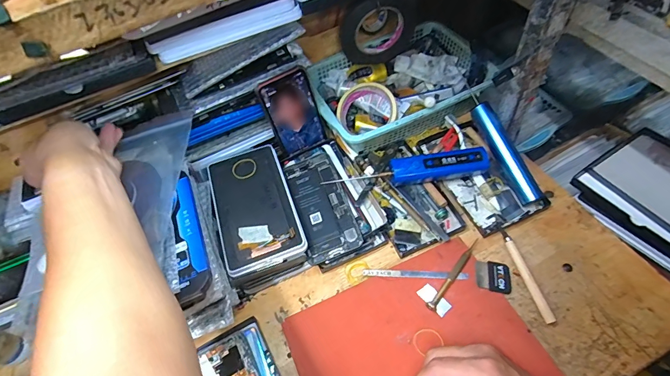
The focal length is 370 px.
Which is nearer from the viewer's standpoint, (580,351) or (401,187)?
(580,351)

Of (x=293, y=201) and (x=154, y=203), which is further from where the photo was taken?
(x=293, y=201)

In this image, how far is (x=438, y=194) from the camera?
0.506m

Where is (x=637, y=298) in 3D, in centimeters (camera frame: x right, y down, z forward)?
(34.2, 12.5, 41.4)

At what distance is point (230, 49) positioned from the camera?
0.474 metres

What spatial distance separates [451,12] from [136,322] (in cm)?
91.9

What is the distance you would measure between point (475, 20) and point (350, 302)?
735 mm

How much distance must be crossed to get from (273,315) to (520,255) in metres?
0.316

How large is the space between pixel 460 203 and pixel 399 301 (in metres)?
0.165

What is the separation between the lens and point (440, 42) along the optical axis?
63.0 centimetres

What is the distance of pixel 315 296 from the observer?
18.38 inches

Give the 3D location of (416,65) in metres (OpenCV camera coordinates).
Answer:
(0.139, -0.209, 0.621)

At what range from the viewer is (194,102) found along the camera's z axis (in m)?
0.468

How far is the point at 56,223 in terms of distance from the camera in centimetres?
27.0

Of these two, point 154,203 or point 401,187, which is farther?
point 401,187

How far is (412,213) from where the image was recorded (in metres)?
0.494

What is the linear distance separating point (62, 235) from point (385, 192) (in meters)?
0.372

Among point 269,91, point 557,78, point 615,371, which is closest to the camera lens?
point 615,371

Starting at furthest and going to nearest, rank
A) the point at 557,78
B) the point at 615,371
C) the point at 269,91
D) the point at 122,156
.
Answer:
the point at 557,78
the point at 269,91
the point at 122,156
the point at 615,371

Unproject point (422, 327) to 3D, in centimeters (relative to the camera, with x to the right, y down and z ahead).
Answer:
(10.1, 16.1, 42.3)

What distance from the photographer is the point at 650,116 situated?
584 millimetres

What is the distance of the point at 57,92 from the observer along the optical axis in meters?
0.400

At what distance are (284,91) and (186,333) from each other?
1.117ft
